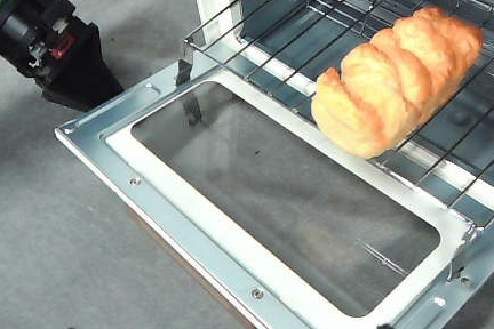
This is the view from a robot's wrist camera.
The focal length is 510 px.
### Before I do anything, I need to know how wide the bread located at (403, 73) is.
Approximately 5.6 centimeters.

